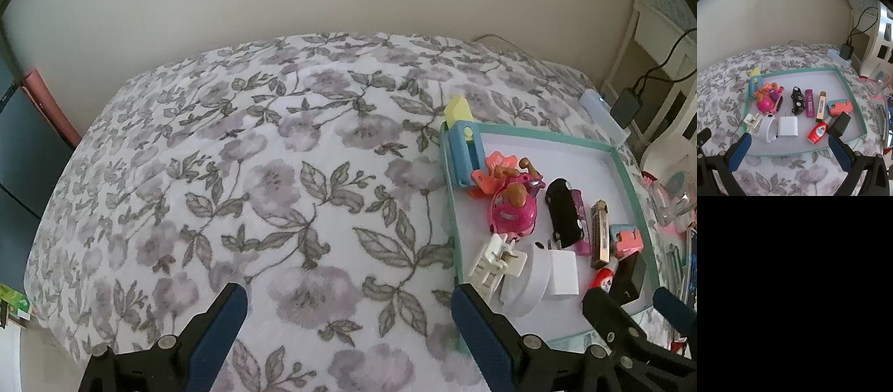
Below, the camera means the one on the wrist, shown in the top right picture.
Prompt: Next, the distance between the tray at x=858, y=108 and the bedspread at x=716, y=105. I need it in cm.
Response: 46.5

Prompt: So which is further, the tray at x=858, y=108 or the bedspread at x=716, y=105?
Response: bedspread

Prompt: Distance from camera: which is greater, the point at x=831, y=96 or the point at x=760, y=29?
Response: point at x=760, y=29

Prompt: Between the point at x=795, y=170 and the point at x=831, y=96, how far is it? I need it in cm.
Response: 21.7

